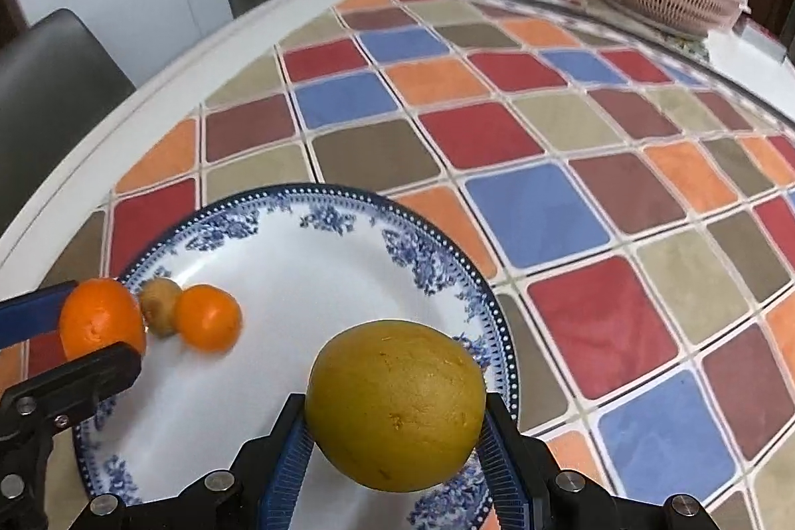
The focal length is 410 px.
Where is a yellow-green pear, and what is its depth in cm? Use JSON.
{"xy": [396, 414], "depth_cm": 9.1}
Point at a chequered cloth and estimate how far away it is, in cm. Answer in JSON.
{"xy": [621, 208], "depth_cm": 22.3}
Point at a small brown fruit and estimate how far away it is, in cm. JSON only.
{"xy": [161, 301], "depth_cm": 17.6}
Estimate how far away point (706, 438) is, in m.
0.152
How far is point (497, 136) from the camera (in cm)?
25.6
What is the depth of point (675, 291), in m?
0.193
